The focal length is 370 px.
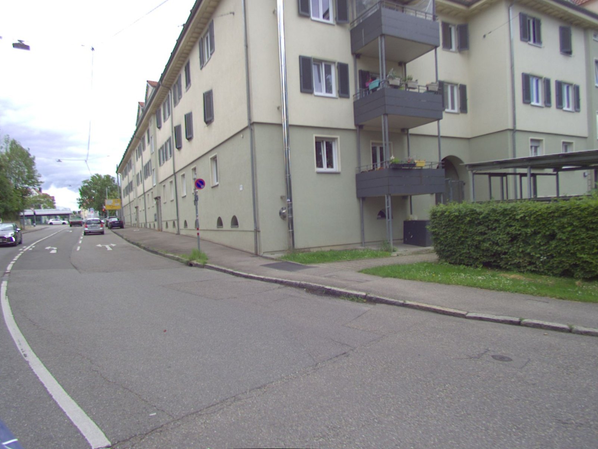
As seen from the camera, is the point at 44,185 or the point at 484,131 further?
the point at 44,185

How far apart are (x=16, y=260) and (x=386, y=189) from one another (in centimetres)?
1559

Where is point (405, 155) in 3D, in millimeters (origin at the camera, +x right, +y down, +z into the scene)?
(4863, -3050, 17403)

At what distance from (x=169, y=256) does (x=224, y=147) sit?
5.22 m

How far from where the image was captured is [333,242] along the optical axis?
15.3 meters

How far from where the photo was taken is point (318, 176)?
1498cm

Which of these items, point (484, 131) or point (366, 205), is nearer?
point (366, 205)

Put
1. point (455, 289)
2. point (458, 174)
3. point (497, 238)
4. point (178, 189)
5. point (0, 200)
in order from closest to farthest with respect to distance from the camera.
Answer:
point (455, 289) → point (497, 238) → point (458, 174) → point (178, 189) → point (0, 200)

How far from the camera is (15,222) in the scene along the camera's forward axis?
168 ft

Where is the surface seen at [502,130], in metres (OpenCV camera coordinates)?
(9.53, -4.29, 18.14)

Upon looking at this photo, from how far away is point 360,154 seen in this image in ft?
52.5

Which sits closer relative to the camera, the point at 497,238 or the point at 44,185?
the point at 497,238

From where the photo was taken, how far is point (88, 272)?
11.7 meters

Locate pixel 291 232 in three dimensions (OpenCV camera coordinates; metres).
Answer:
(-0.28, 0.29, 13.72)

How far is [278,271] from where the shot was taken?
10.9 meters

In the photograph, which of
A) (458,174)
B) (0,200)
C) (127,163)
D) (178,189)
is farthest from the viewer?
(127,163)

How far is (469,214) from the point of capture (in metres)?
10.3

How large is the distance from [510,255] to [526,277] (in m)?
0.94

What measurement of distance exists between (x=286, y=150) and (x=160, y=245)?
1010 centimetres

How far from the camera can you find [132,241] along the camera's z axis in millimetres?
24337

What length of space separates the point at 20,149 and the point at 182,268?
1959 inches

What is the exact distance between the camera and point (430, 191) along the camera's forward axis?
15.3 meters

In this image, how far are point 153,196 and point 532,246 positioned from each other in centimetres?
3026
